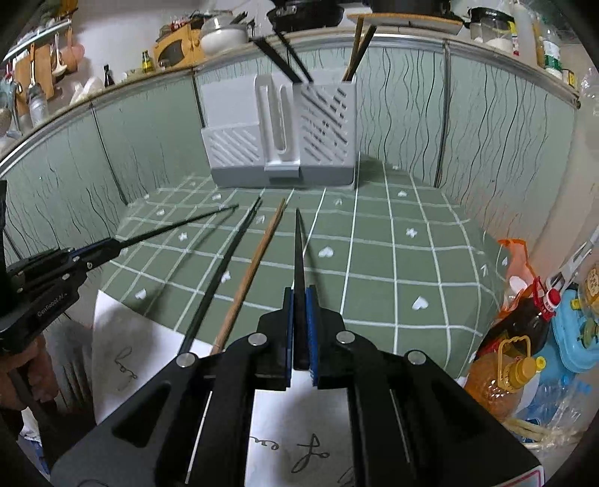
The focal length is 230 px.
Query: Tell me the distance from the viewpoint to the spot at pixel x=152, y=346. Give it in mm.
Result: Estimated at 167 millimeters.
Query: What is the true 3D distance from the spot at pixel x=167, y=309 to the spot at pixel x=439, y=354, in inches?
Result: 10.0 inches
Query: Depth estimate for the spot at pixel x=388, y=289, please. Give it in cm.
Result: Looks like 19.9 centimeters.
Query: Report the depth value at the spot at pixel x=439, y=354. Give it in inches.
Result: Approximately 5.5 inches.
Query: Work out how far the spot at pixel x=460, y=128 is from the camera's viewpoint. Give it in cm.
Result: It's roughly 42.1 centimeters from the lens.
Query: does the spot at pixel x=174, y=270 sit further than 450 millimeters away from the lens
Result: no
